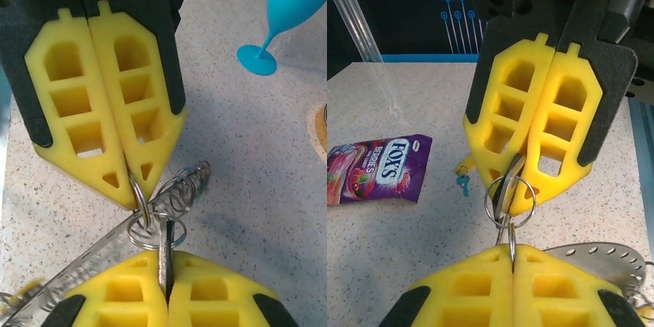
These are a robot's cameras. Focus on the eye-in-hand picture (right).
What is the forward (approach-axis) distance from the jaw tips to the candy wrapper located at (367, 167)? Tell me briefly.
0.254 m from the fingertips.
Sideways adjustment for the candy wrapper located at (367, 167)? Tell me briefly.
0.205 m to the left, approximately.
